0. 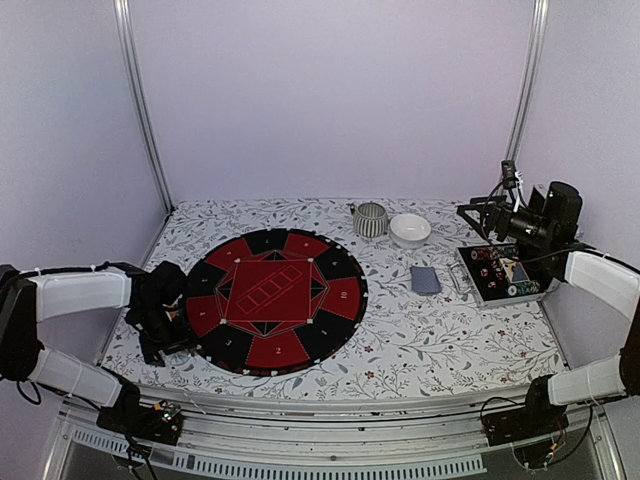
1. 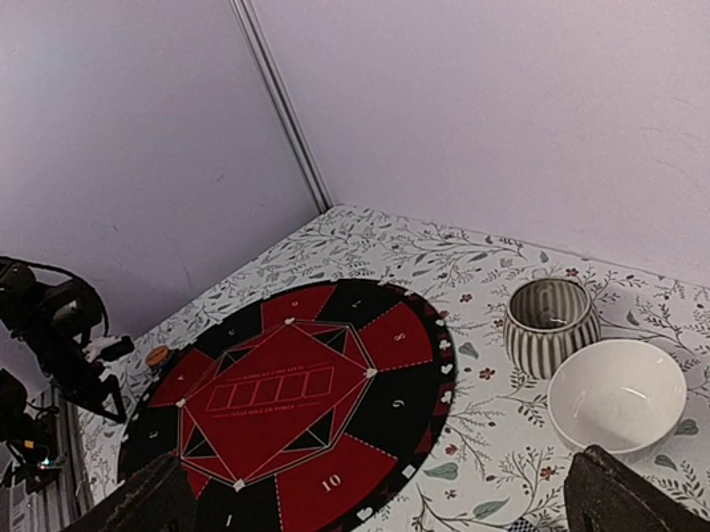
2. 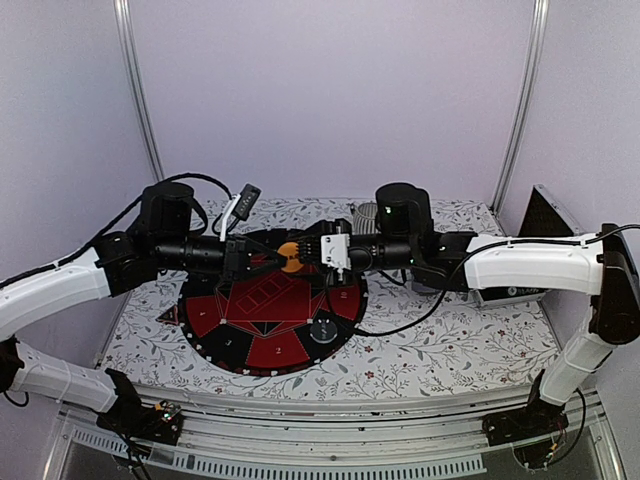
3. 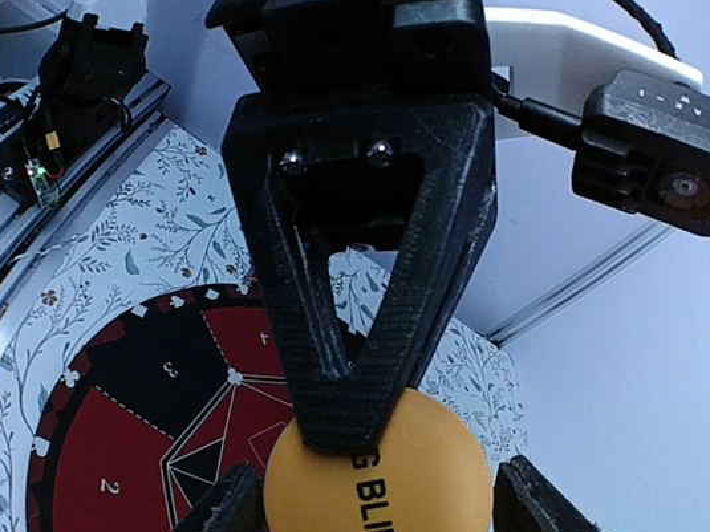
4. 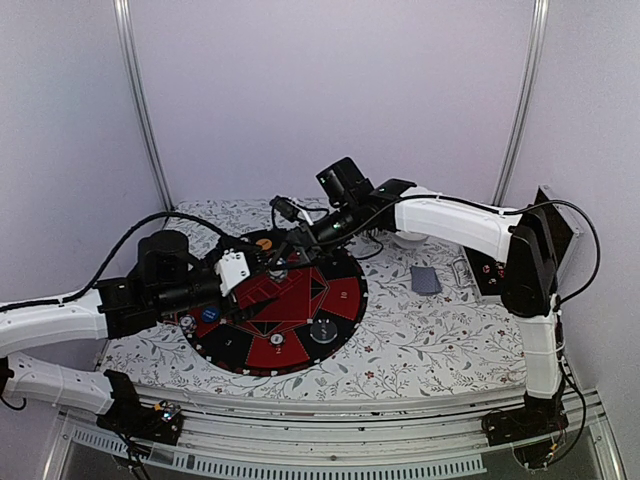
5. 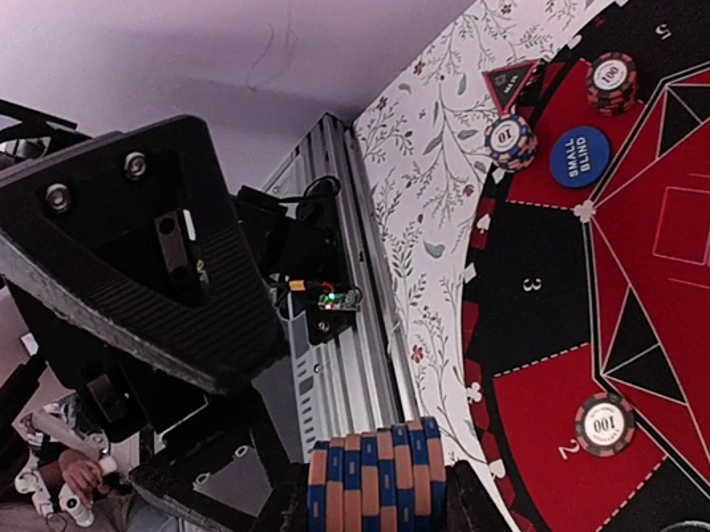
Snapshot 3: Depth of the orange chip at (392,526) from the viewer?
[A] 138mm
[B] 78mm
[B]

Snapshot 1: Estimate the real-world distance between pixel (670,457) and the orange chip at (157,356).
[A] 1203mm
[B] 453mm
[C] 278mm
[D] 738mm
[D]

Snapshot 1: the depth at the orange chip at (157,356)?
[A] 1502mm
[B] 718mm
[B]

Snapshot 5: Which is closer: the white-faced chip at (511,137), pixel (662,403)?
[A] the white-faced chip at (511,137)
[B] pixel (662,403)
[B]

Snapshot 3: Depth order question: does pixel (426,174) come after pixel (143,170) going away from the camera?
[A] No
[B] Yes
[A]

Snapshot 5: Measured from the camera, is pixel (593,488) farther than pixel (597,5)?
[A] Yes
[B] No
[B]

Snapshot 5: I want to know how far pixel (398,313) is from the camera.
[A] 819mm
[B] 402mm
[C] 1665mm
[B]

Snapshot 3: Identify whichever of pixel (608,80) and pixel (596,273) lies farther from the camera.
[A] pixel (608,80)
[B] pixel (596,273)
[B]

